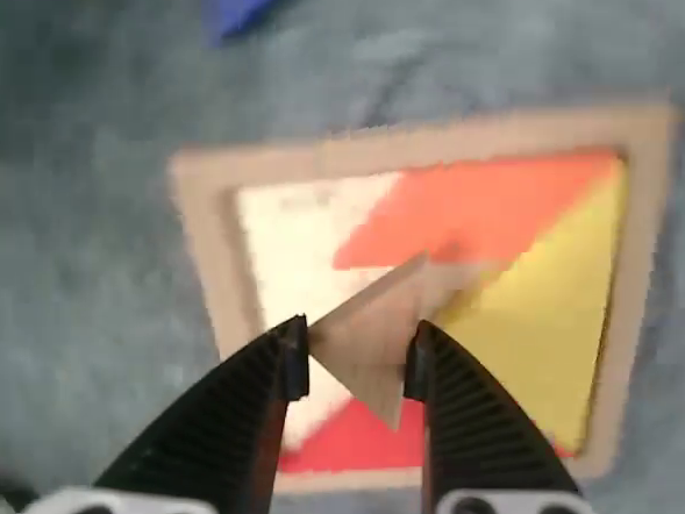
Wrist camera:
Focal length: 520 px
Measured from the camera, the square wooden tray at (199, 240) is 14 cm away.
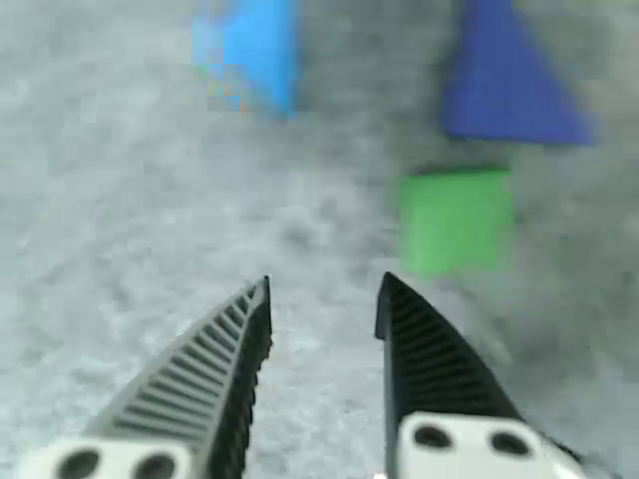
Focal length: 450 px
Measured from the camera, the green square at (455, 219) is 15 cm away.
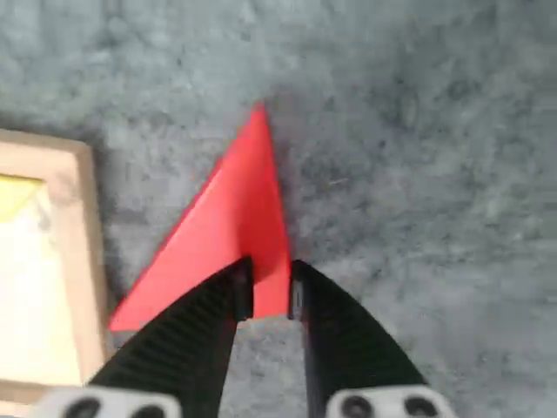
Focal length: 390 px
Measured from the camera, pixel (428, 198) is 11 cm away.
